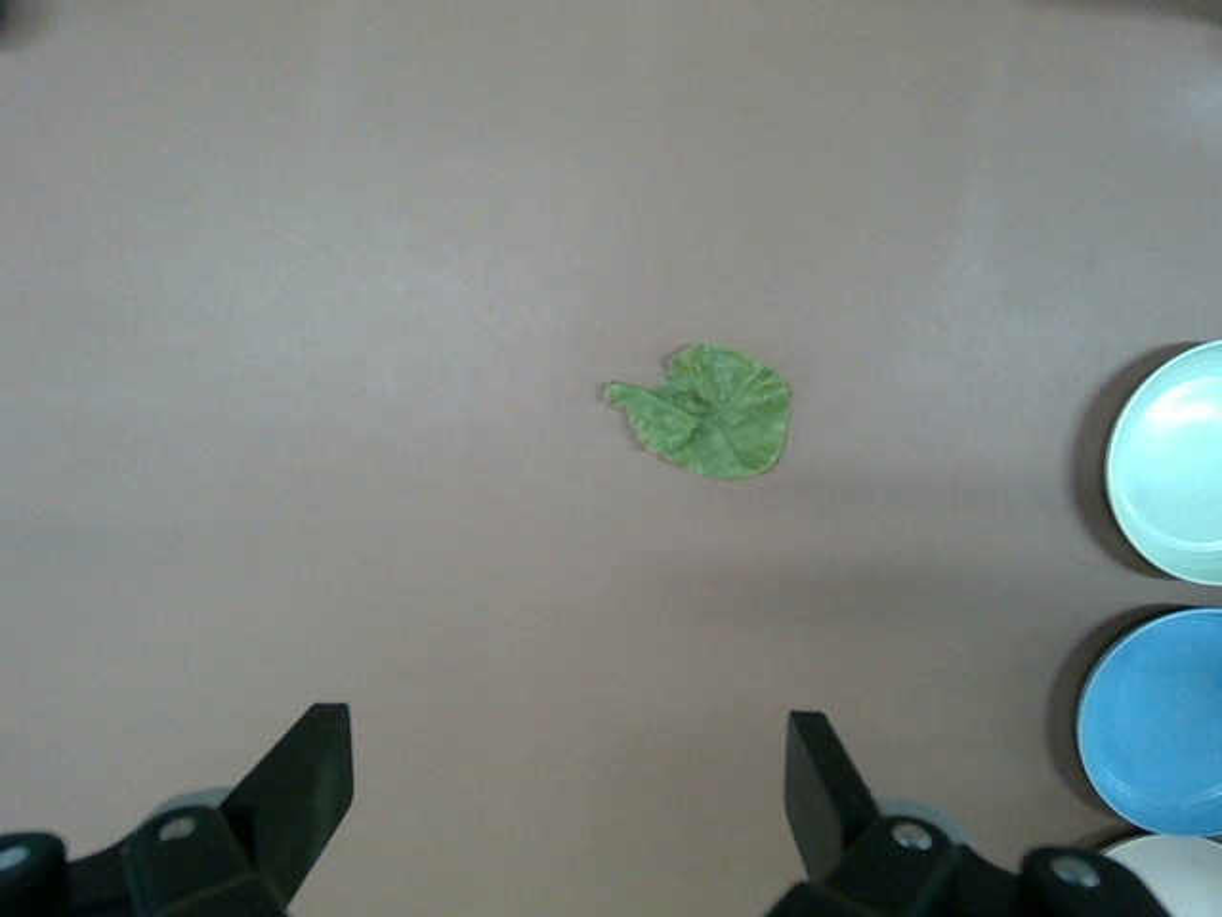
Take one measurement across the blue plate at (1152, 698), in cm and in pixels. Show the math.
True size ≈ 17.6 cm
Edges: (1149, 621), (1149, 830)
Size in the image = 830 - 621 = 209 px
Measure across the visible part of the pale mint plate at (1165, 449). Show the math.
True size ≈ 16.4 cm
Edges: (1163, 365), (1163, 570)
Size in the image = 570 - 365 = 205 px
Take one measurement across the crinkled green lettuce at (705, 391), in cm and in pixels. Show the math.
True size ≈ 10.0 cm
Edges: (672, 460), (727, 349)
Size in the image = √((727 - 672)² + (460 - 349)²) = 124 px
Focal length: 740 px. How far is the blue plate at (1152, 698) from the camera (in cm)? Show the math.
Depth = focal length · true size / size in the image = 740 · 17.6 / 209 = 62.3 cm
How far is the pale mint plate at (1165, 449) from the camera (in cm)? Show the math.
Depth = focal length · true size / size in the image = 740 · 16.4 / 205 = 59.2 cm
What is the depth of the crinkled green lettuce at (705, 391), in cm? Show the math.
Depth = focal length · true size / size in the image = 740 · 10.0 / 124 = 59.7 cm
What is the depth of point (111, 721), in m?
0.629
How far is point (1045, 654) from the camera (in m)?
0.623
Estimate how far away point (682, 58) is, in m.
0.575
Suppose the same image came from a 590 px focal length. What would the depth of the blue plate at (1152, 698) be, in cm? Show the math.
Depth = focal length · true size / size in the image = 590 · 17.6 / 209 = 49.7 cm
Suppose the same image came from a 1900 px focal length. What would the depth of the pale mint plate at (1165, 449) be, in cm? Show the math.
Depth = focal length · true size / size in the image = 1900 · 16.4 / 205 = 152.0 cm
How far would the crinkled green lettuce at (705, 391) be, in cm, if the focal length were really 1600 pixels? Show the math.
Depth = focal length · true size / size in the image = 1600 · 10.0 / 124 = 129.0 cm
